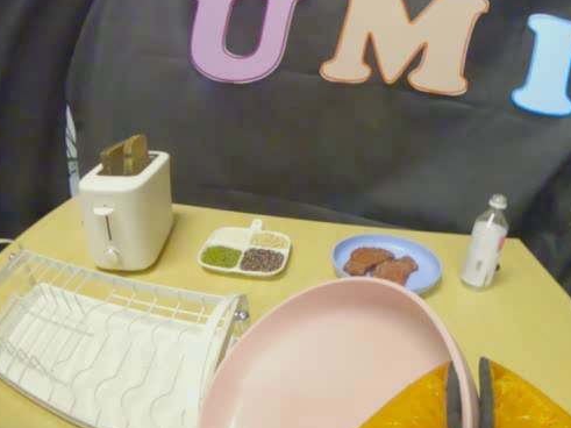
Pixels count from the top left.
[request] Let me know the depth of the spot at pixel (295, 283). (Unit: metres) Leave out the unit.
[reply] 0.669
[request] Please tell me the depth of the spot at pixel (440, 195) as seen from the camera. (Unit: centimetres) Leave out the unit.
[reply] 89.2
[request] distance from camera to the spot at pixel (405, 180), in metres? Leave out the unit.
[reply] 0.912
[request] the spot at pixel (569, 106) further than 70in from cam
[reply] No
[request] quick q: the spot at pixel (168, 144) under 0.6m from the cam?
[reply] No
